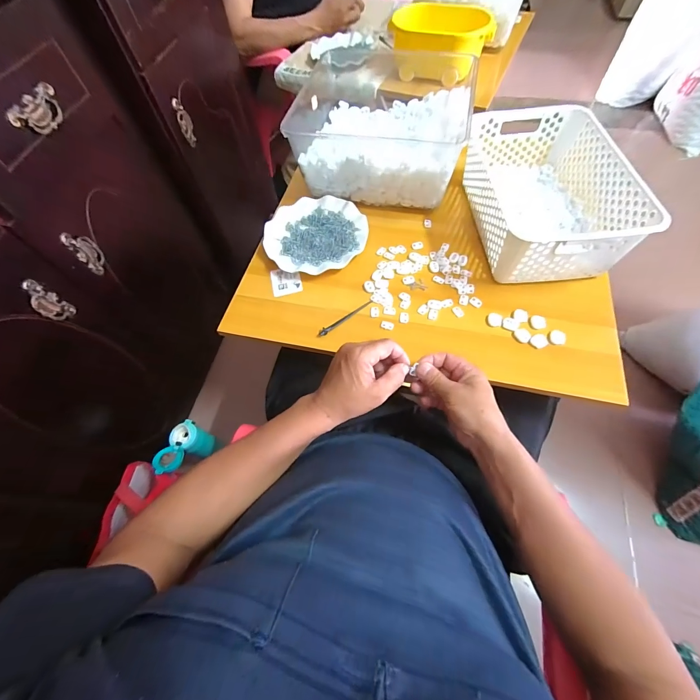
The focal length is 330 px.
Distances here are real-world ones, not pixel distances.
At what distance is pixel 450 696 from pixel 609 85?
7.898ft

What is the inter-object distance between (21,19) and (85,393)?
0.597 m

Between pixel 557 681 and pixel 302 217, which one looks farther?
pixel 302 217

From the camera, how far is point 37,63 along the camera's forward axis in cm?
46.6

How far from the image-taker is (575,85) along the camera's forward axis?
1688mm

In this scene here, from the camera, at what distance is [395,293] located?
53.2cm

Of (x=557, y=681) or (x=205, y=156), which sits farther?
(x=205, y=156)

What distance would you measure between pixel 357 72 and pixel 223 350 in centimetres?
86.6

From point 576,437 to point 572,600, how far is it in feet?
2.558

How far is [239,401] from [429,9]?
1138 millimetres

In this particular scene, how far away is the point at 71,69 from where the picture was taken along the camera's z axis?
51.0cm

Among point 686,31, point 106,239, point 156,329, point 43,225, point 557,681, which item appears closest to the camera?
point 557,681

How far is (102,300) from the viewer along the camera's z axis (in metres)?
0.650

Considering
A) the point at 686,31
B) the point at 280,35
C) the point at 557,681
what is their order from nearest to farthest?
the point at 557,681 → the point at 280,35 → the point at 686,31

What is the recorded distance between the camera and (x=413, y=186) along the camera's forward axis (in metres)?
0.572

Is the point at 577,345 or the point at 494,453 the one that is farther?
the point at 577,345

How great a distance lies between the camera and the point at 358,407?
0.385 m

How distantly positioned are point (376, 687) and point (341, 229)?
1.893ft

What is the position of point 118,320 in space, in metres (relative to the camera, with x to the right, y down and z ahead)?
(-0.496, -0.062, 0.696)

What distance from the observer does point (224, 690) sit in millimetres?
154

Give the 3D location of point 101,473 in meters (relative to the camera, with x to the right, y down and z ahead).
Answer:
(-0.561, 0.279, 0.735)

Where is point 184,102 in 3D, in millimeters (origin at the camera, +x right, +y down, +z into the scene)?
(-353, -526, 694)

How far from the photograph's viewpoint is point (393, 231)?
1.999ft
